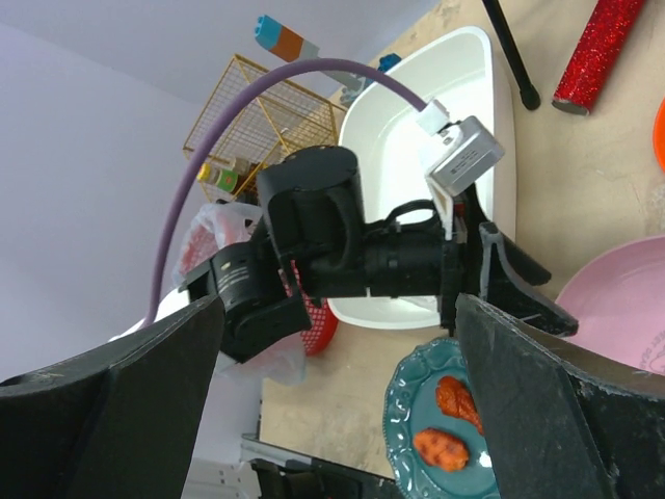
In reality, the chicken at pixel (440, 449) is 4 cm wide.
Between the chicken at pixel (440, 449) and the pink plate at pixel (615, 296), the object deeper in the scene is the chicken.
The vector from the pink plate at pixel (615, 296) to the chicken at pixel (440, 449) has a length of 24 cm.
